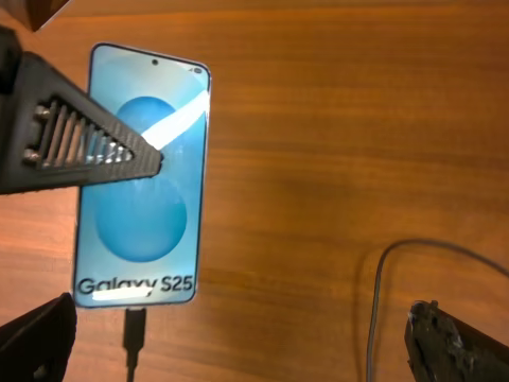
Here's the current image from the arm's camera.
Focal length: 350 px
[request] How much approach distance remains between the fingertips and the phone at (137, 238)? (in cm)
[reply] 9.6
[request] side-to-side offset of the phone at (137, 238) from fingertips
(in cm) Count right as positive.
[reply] -6.0
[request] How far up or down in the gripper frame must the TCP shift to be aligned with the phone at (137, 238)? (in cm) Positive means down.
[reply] 3.6
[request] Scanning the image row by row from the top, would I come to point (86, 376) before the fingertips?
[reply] no
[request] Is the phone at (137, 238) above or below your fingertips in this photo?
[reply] above
